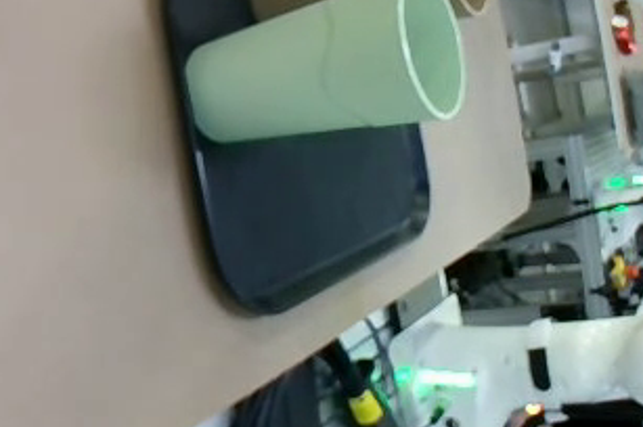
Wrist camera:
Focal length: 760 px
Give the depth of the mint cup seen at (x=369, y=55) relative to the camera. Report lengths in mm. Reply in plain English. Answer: In this image, the depth of the mint cup seen at (x=369, y=55) is roughly 392 mm.
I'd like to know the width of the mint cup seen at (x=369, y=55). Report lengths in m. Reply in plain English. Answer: To grasp the mint cup seen at (x=369, y=55), the gripper must open about 0.073 m.
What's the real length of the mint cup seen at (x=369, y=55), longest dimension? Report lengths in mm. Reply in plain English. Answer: Measured end to end, the mint cup seen at (x=369, y=55) is approximately 168 mm.
